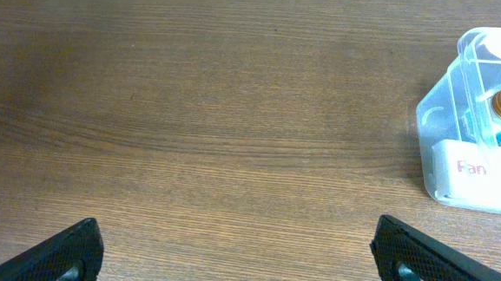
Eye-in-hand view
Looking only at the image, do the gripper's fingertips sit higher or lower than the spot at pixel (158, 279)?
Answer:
higher
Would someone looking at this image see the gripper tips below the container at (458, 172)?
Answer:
yes
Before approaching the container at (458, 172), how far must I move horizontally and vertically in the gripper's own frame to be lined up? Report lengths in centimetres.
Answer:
right by 19.5 cm; down by 6.8 cm
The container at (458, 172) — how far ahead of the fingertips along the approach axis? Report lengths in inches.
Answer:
5.4 in
